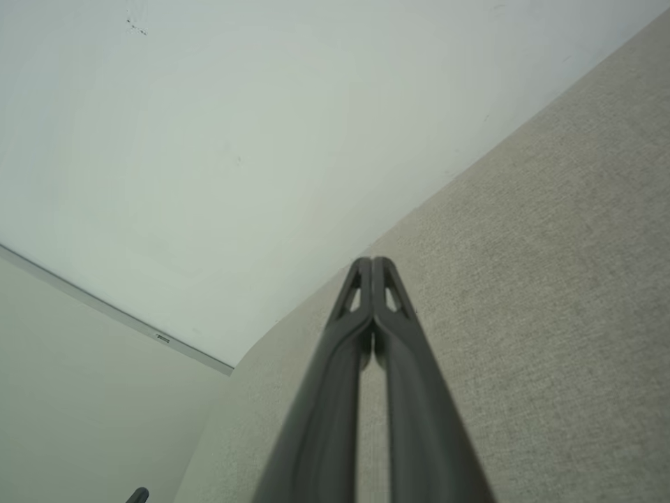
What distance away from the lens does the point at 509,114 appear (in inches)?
20.92

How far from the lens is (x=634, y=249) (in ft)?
0.596

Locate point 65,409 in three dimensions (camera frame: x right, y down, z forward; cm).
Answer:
(-74.9, 44.2, 100.0)

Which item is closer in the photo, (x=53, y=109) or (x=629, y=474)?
(x=629, y=474)

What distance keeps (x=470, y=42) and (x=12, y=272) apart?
4.469 feet

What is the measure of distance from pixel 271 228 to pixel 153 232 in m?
0.320

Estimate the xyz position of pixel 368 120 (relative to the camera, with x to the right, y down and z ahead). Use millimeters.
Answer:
(59, -229, 590)

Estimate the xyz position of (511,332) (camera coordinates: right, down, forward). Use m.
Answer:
(0.120, 0.055, 0.221)

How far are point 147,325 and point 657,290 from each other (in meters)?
1.308

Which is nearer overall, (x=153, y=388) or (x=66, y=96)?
(x=66, y=96)

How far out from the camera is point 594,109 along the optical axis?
0.286m

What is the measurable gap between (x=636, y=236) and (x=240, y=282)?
2.810ft

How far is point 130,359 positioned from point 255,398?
0.805m

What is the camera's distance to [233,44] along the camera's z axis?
568 mm

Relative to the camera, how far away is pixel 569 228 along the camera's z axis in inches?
8.98

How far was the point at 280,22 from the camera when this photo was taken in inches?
20.88

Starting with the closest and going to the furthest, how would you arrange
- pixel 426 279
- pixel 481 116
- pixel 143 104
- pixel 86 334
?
pixel 426 279 < pixel 481 116 < pixel 143 104 < pixel 86 334

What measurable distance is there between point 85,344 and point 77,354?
0.114ft

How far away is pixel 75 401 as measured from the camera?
1.014 meters

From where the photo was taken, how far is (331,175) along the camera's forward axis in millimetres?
671

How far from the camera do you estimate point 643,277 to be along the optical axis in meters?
0.170

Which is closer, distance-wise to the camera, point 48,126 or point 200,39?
point 200,39

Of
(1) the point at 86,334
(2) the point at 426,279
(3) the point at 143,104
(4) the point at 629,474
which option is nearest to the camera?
(4) the point at 629,474
